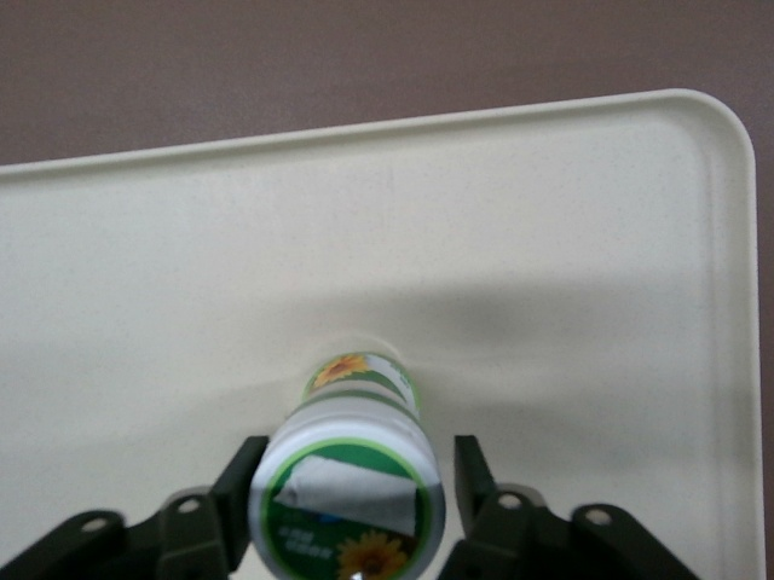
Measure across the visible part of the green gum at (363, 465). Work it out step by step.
True span: about 4.8 cm
Opposite edges: (258, 465), (437, 465)
Span in the image = 437 - 258 = 179 px
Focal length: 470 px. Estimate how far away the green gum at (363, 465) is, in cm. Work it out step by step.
Depth = focal length * true span / span in the image = 470 * 4.8 / 179 = 12.6 cm
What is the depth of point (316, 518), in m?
0.12
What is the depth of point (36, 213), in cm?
19.5
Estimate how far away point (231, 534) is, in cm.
11.1
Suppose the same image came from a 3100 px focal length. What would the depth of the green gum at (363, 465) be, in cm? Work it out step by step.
Depth = focal length * true span / span in the image = 3100 * 4.8 / 179 = 83.1 cm
